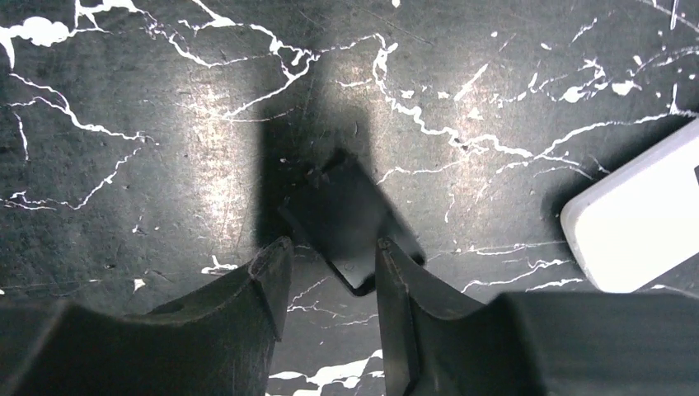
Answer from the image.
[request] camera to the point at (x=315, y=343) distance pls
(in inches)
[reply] That's 6.8 inches.
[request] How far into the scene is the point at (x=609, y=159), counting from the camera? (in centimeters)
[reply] Roughly 15.7 centimeters.
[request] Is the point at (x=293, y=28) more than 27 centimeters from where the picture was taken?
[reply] no
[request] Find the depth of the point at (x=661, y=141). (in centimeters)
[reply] About 15.2 centimeters from the camera.
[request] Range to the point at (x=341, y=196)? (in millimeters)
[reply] It's roughly 148 millimeters from the lens.
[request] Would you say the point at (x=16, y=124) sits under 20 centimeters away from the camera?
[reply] yes
